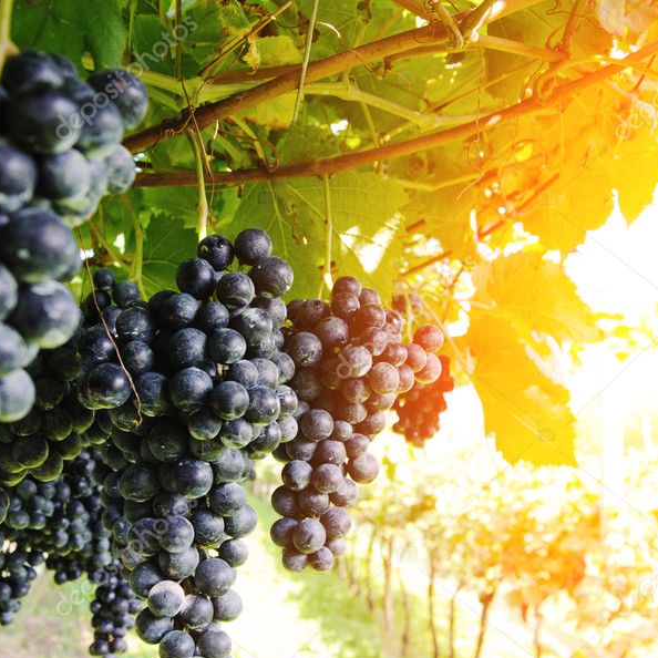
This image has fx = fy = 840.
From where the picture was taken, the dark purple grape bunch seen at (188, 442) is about 33 centimeters away.
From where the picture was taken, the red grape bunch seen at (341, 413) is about 40 centimeters away.
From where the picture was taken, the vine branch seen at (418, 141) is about 45 centimeters away.
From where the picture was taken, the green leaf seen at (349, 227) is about 51 centimeters away.
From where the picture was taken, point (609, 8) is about 38 centimeters away.
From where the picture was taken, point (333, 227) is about 50 centimeters away.
